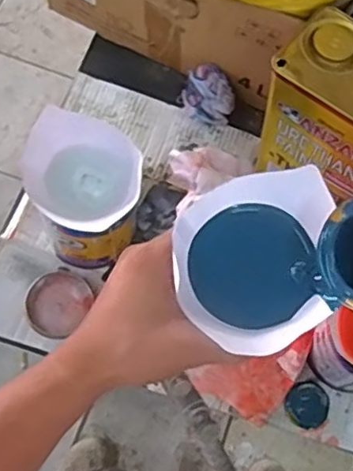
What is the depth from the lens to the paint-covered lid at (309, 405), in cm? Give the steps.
Edges: (306, 380), (306, 430)
Real size across the view ~ 6.0 cm
Size in the image = 430 - 380 = 50 px
Focal length ~ 620 px
Depth = focal length * real size / size in the image = 620 * 6.0 / 50 = 74.4 cm
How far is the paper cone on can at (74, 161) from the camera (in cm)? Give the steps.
Edges: (81, 114), (82, 232)
Real size across the view ~ 12.2 cm
Size in the image = sqrt((82 - 81)**2 + (232 - 114)**2) = 118 px
Depth = focal length * real size / size in the image = 620 * 12.2 / 118 = 64.1 cm
